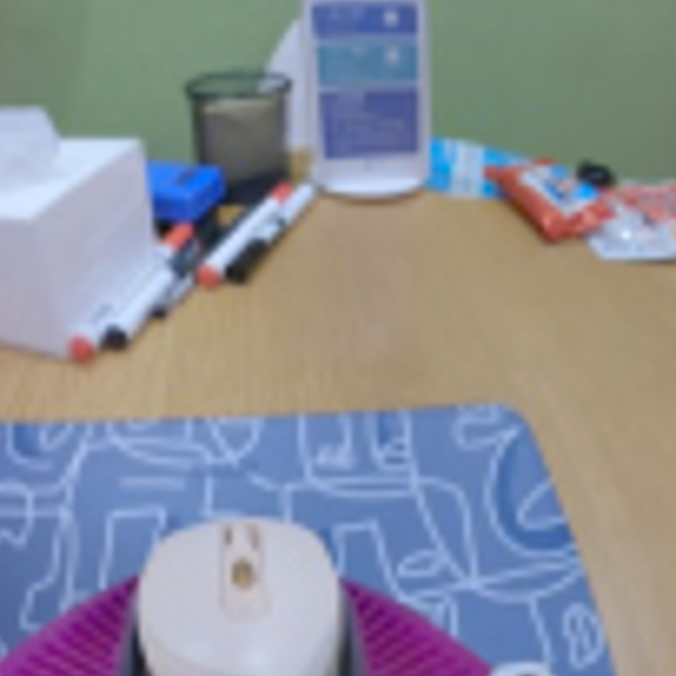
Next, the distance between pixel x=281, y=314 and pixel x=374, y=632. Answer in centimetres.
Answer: 25.0 cm.
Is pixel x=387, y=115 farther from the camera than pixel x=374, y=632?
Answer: Yes.
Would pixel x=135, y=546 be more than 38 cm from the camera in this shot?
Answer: No.
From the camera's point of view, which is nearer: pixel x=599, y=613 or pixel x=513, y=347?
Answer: Pixel x=599, y=613.
